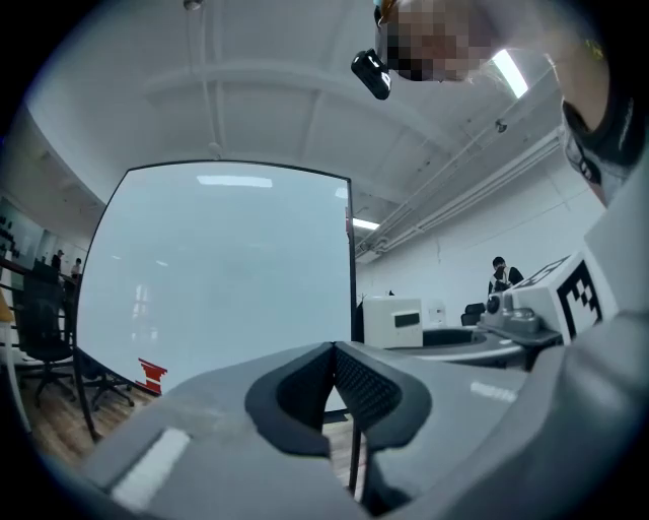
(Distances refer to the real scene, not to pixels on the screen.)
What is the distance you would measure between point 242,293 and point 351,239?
0.413 meters

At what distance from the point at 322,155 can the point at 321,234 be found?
2.728 m

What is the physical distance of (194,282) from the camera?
407mm

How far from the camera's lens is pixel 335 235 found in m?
0.549

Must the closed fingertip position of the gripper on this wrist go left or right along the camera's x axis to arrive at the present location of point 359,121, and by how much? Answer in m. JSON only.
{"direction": "right", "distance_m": 0.556}

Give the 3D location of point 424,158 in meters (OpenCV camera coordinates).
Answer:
(1.902, -1.967, 2.273)

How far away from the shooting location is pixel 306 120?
1.918m

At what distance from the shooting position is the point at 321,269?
1.677 feet

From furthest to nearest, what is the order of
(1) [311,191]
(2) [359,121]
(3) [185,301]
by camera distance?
(2) [359,121] → (1) [311,191] → (3) [185,301]

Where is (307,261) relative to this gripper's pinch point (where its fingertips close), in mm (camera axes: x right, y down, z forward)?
(-62, -57, 397)

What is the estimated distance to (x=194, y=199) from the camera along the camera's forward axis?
453 millimetres

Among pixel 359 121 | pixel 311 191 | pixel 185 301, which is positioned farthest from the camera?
pixel 359 121

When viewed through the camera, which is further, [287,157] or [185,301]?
[287,157]

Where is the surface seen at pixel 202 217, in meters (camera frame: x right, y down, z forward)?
(-0.433, -0.160, 0.451)

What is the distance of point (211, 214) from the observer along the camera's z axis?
0.461m

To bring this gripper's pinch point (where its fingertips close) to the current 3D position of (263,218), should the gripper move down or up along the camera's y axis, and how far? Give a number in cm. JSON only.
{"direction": "up", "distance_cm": 20.7}

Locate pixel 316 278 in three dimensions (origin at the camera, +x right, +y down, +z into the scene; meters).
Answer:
(-0.023, 0.053, 0.501)

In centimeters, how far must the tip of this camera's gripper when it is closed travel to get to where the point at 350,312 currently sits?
41.2

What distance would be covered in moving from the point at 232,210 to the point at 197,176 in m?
0.255

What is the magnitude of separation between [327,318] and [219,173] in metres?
0.690

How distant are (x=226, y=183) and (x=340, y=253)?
0.514 metres

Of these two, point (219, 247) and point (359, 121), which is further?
point (359, 121)

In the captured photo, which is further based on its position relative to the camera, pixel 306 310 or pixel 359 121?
pixel 359 121

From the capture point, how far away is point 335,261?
52.7 cm

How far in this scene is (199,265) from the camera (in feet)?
1.381

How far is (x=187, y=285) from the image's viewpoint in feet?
1.307

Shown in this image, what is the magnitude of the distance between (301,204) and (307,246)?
16.6cm
